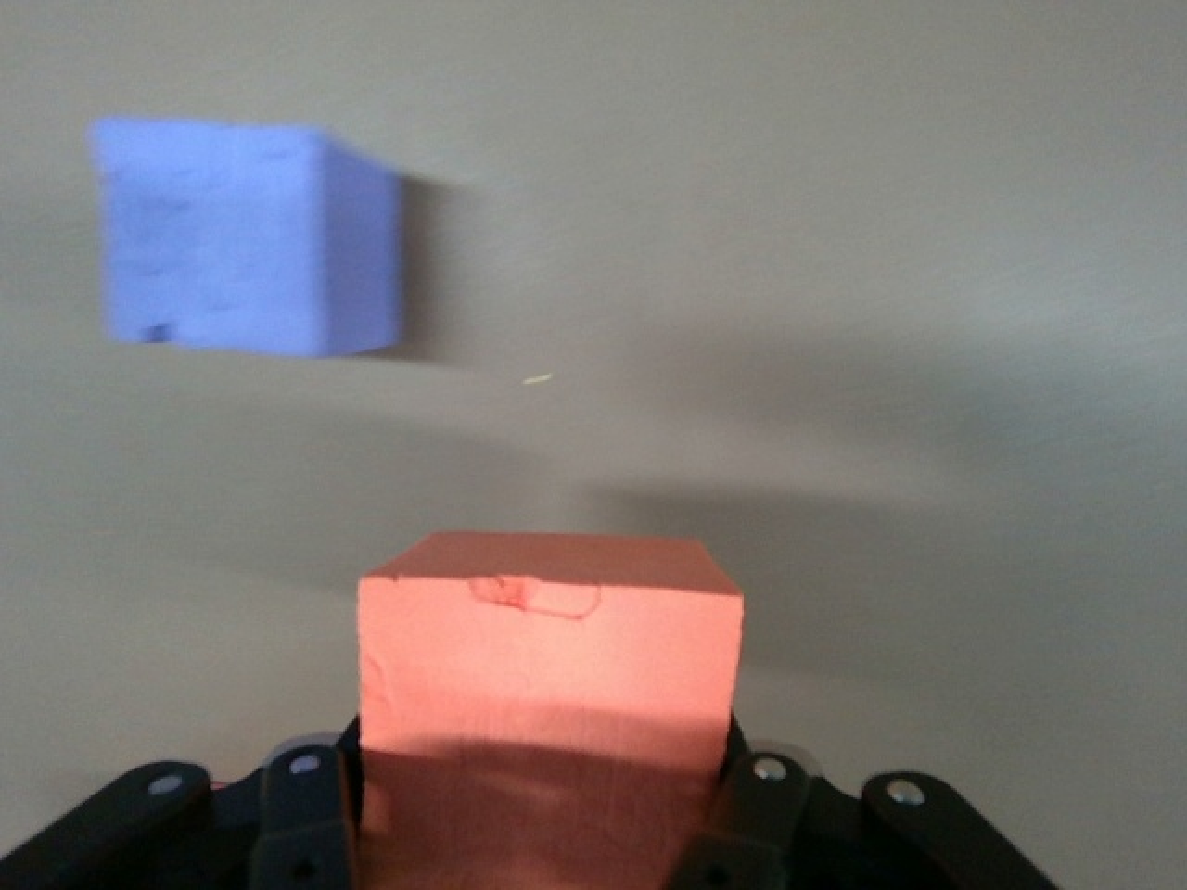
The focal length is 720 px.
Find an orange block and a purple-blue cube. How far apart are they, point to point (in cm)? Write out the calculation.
Orange block: pixel (549, 675), depth ≈ 12.0 cm
Purple-blue cube: pixel (253, 240), depth ≈ 19.0 cm
Difference across the image ≈ 12.6 cm
Depth difference = 19.0 - 12.0 = 7.0 cm
Total distance = √(difference across the image² + depth difference²) = √(12.6² + 7.0²) = 14.4 cm
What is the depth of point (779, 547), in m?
0.258
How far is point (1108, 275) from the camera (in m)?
0.229
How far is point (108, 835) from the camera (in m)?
0.094
